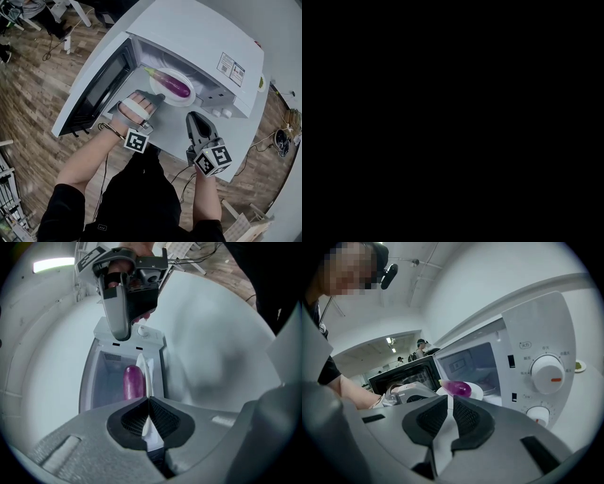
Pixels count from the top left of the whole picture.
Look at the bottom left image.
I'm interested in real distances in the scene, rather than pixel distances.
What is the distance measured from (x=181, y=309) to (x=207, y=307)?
0.102 metres

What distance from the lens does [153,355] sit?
0.274 metres

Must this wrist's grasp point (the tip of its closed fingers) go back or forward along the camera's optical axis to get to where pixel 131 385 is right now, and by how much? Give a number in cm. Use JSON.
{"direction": "forward", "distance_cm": 2.4}

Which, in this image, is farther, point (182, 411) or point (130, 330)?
point (130, 330)

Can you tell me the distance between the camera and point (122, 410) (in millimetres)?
64

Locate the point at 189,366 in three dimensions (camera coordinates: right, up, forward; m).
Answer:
(0.102, -0.016, 0.173)

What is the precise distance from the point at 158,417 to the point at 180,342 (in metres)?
0.204

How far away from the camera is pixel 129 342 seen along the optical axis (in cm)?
23.9

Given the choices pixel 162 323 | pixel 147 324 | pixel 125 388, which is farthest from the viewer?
pixel 147 324

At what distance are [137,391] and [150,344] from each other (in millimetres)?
180

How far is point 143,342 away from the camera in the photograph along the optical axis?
9.75 inches

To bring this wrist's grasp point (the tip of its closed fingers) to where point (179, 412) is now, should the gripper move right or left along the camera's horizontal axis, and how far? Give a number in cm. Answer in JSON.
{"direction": "right", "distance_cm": 2.3}

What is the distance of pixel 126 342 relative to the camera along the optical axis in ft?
0.772

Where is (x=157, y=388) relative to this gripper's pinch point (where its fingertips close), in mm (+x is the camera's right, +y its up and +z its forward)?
(15, -39, 117)

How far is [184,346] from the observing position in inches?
7.62

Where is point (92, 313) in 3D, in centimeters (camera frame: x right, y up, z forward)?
(-165.6, 132.6, 148.2)

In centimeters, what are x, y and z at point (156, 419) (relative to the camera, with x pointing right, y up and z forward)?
(0.8, -8.8, 8.9)

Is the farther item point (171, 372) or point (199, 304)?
point (171, 372)

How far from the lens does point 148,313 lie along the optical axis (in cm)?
12.6

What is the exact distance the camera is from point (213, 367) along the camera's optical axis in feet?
0.374

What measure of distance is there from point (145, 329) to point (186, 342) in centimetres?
14.7

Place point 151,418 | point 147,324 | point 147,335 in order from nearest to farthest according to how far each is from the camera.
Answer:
point 151,418 < point 147,335 < point 147,324

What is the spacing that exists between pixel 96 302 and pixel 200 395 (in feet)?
11.230

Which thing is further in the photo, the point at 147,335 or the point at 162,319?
the point at 162,319

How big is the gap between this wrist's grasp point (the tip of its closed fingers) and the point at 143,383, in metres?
0.038

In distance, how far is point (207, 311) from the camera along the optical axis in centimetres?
12.4

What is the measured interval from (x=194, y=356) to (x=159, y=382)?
0.140 metres
